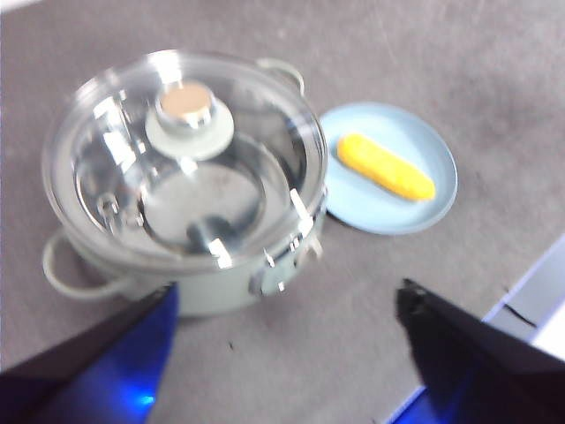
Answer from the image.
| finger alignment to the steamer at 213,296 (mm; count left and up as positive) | [66, -118] |
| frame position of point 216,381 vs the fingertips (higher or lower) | lower |
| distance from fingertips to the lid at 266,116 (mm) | 318 |
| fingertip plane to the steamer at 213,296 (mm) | 185 |
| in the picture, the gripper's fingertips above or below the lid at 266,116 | below |
